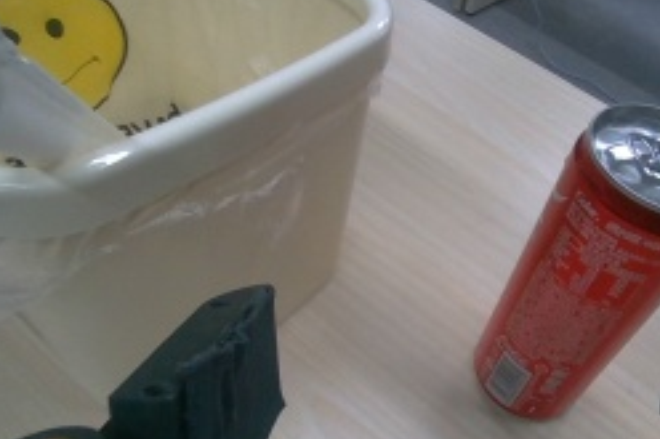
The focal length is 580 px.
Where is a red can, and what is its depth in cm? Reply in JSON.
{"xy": [610, 262], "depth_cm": 19.0}
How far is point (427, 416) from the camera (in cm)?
27.5
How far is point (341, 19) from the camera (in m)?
0.225
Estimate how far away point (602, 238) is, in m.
0.186
